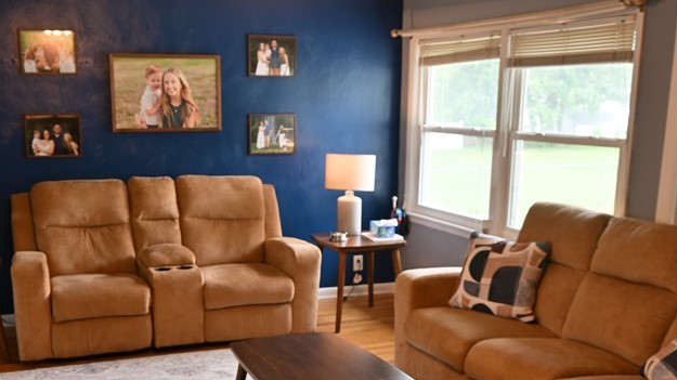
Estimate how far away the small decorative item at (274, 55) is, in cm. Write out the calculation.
Endpoints: (247, 56), (296, 56)
True size ≈ 36.8 cm
Size in the image = 296 - 247 = 49 px
Focal length ≈ 780 px
Depth = focal length × true size / size in the image = 780 × 36.8 / 49 = 585.8 cm
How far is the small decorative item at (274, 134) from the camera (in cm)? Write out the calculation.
Endpoints: (247, 134), (296, 134)
True size ≈ 37.3 cm
Size in the image = 296 - 247 = 49 px
Depth = focal length × true size / size in the image = 780 × 37.3 / 49 = 593.8 cm
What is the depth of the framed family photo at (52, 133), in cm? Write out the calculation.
Endpoints: (24, 135), (81, 135)
True size ≈ 39.6 cm
Size in the image = 81 - 24 = 57 px
Depth = focal length × true size / size in the image = 780 × 39.6 / 57 = 541.9 cm
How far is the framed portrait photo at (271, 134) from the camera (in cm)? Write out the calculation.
Endpoints: (247, 134), (296, 134)
True size ≈ 37.3 cm
Size in the image = 296 - 247 = 49 px
Depth = focal length × true size / size in the image = 780 × 37.3 / 49 = 593.8 cm
